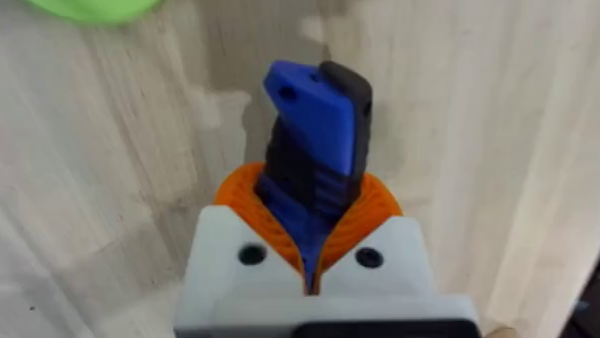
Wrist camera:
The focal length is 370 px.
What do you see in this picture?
My gripper, with orange finger pads, is holding a blue and black object above a pale wooden surface, with part of something bright green at the top left.
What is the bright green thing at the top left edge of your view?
Part of a smooth, round-edged green object, possibly a bowl or plate
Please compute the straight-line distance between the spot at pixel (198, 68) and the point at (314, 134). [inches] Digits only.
4.5
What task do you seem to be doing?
I seem to be picking up or moving a blue and black handheld item.
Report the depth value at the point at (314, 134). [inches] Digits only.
5.9
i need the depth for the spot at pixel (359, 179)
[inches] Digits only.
6.3
